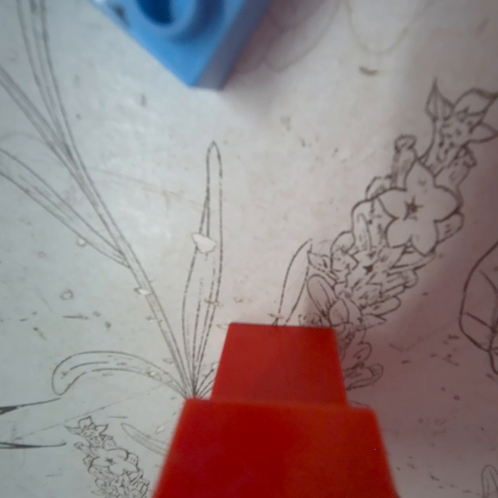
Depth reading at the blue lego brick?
4.4 centimetres

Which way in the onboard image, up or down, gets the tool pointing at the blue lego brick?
up

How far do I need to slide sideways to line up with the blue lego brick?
1.3 centimetres left

